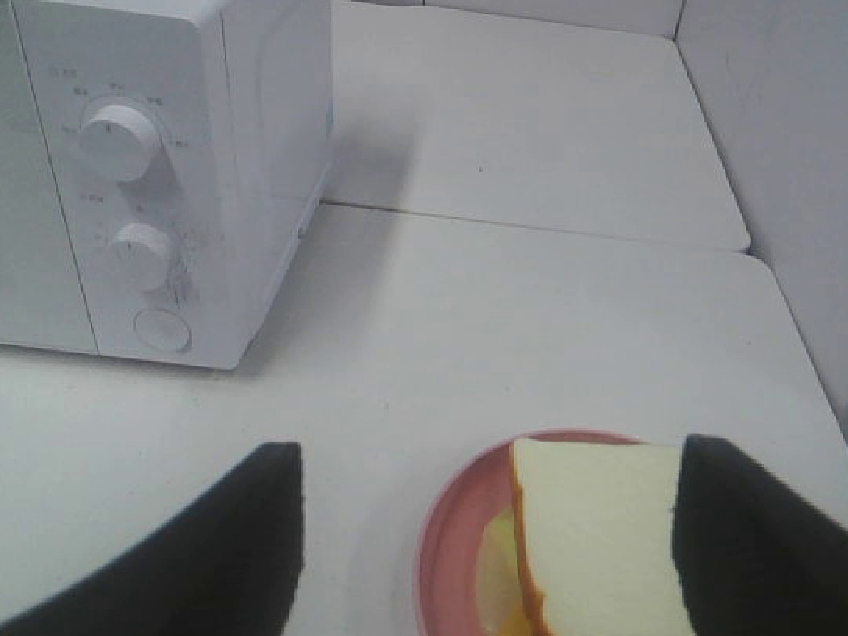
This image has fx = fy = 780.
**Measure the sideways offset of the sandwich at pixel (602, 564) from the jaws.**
6.0 centimetres to the right

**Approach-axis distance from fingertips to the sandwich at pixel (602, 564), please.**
About 20.8 centimetres

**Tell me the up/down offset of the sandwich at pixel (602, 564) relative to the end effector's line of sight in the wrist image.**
18.8 centimetres down

